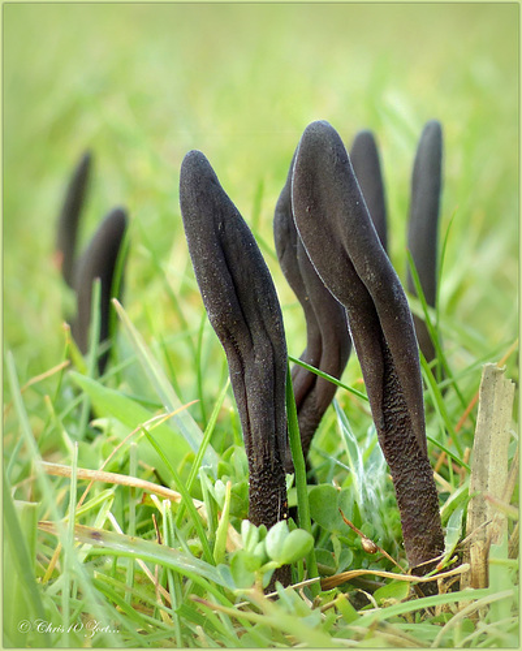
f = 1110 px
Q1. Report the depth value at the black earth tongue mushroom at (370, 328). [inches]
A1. 4.8 inches

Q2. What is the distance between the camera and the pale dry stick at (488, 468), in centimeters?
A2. 12.8 centimeters

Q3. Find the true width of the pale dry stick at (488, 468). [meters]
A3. 0.004 meters

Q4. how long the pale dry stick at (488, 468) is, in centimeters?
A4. 2.5 centimeters

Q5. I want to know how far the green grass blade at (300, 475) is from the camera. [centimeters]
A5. 12.6 centimeters

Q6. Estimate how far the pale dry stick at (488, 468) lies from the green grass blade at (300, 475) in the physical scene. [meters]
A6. 0.022 meters

